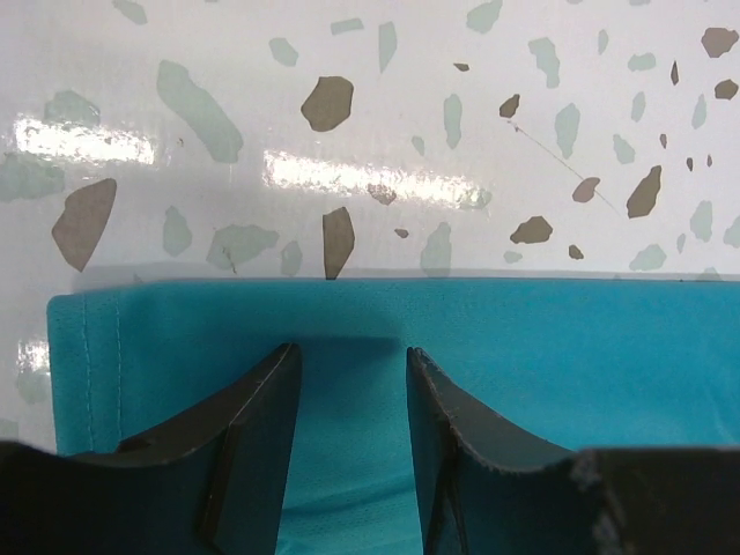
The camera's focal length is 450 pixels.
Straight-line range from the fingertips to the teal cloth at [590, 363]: 11 centimeters.
